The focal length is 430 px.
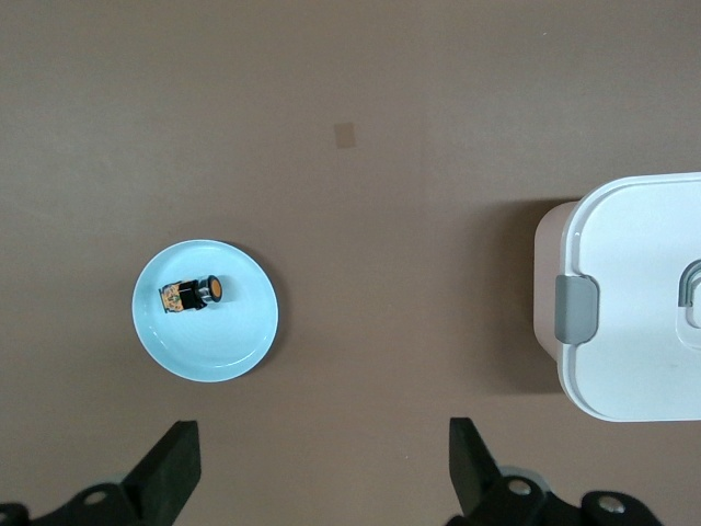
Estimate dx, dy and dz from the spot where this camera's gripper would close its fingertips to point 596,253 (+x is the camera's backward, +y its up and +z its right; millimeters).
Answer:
(-221, 75, 232)

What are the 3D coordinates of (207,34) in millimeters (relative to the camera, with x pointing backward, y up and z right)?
(-507, 281, -176)

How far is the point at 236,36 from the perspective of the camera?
19.96 inches

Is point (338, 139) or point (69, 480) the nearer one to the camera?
point (338, 139)

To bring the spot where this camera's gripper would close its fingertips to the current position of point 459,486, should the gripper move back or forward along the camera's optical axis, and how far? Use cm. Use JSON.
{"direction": "back", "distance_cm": 3.0}

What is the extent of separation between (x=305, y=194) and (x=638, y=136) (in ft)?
1.36

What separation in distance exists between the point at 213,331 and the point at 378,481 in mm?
307

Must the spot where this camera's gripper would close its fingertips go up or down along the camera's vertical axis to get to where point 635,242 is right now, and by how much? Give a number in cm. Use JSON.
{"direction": "up", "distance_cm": 8.5}

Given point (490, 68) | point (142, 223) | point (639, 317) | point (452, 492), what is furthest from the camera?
point (452, 492)

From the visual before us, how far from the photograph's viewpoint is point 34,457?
0.59m

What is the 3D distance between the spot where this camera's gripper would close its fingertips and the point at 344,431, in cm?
44.1

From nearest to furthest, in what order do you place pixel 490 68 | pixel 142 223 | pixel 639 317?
pixel 639 317 < pixel 490 68 < pixel 142 223

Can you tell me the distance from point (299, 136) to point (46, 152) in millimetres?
321

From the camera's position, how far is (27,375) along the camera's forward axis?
1.875ft

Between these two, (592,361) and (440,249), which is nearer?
(592,361)

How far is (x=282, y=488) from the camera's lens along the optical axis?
0.59 meters

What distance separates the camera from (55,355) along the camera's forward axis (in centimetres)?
56.7

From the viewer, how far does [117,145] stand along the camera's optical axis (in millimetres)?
527

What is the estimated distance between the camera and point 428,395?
1.860 ft

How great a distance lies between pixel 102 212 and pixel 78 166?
2.50 inches

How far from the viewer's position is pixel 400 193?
0.53 metres

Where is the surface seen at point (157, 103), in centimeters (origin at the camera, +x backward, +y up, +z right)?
(-51.9, 20.2, -24.2)

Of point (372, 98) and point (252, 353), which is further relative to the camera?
point (252, 353)

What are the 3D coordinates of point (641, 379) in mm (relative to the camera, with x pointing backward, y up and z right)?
(-403, -107, 275)

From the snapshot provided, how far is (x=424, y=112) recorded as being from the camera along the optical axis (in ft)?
1.69

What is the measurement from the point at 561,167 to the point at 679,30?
0.20m

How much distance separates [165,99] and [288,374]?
0.38 m
